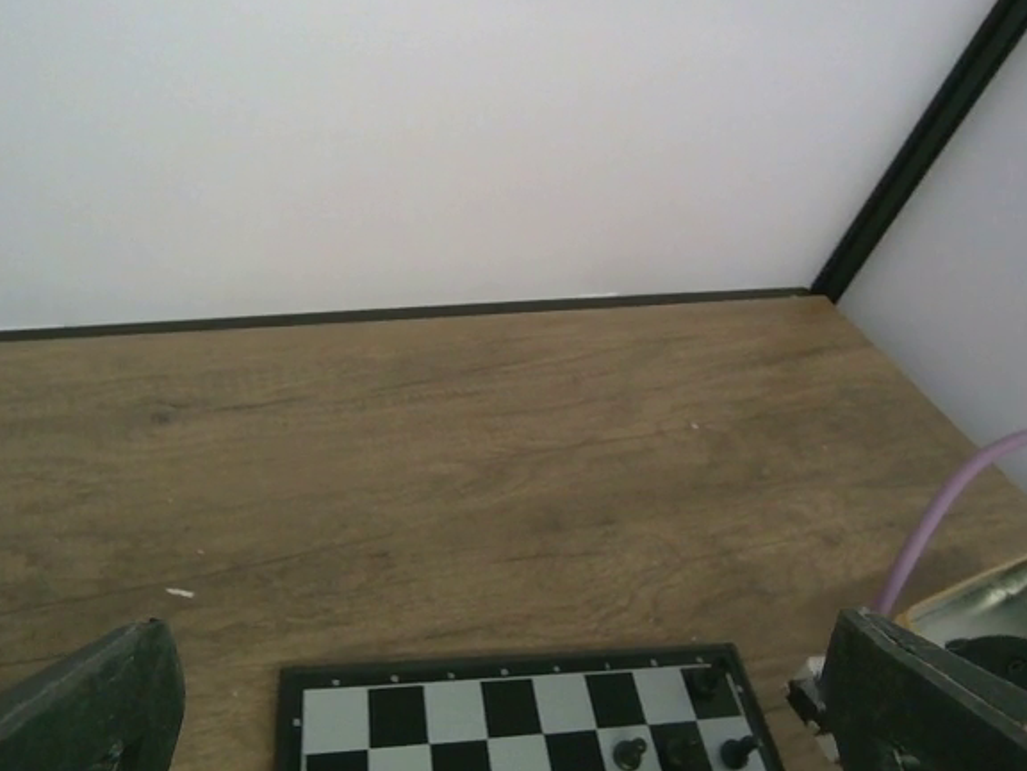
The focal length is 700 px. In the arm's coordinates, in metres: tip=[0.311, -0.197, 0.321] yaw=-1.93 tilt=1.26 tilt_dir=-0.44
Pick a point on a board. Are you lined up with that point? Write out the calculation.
Board: pixel (498, 743)
Spot straight below the gripper: below the picture
Offset right in the picture ≈ 0.067 m
Offset up in the picture ≈ 0.104 m
Picture right, in the arm's axes = (cos(yaw), sin(yaw)) = (cos(-1.93), sin(-1.93)) = (-0.352, -0.936)
Picture up, in the arm's axes = (-sin(yaw), cos(yaw)) = (0.936, -0.352)
Move = offset right × picture right + offset up × picture up = 0.067 × (-0.352, -0.936) + 0.104 × (0.936, -0.352) = (0.074, -0.099) m
New position = tip + move = (0.311, -0.197) + (0.074, -0.099) = (0.385, -0.296) m
Length of the move = √(0.074² + (-0.099)²) = 0.124 m
Lined up (within 0.02 m)? 0.124 ≥ 0.02, so no
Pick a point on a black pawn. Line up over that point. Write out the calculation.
Black pawn: pixel (735, 752)
Spot straight below the gripper: below the picture
Offset right in the picture ≈ 0.201 m
Offset up in the picture ≈ 0.105 m
Picture right, in the arm's axes = (cos(yaw), sin(yaw)) = (cos(-1.93), sin(-1.93)) = (-0.352, -0.936)
Picture up, in the arm's axes = (-sin(yaw), cos(yaw)) = (0.936, -0.352)
Move = offset right × picture right + offset up × picture up = 0.201 × (-0.352, -0.936) + 0.105 × (0.936, -0.352) = (0.028, -0.225) m
New position = tip + move = (0.311, -0.197) + (0.028, -0.225) = (0.339, -0.422) m
Length of the move = √(0.028² + (-0.225)²) = 0.227 m
Lined up before the move (within 0.02 m)? 0.227 ≥ 0.02, so no
